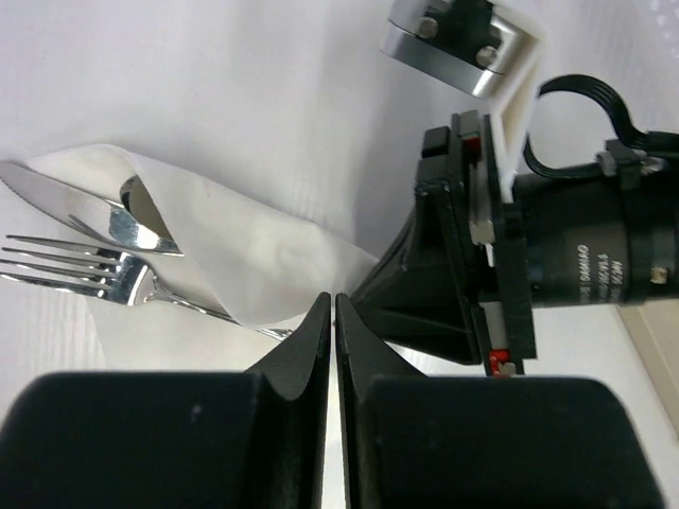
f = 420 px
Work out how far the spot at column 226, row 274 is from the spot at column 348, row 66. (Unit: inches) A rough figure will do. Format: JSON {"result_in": 5}
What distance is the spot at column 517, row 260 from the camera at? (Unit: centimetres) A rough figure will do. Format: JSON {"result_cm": 14}
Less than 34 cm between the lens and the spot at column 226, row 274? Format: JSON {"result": true}
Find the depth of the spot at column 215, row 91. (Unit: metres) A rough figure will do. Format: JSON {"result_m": 0.22}
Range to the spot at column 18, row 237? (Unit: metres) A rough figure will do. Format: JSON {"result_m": 0.21}
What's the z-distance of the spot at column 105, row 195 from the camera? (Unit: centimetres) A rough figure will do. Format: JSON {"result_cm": 21}
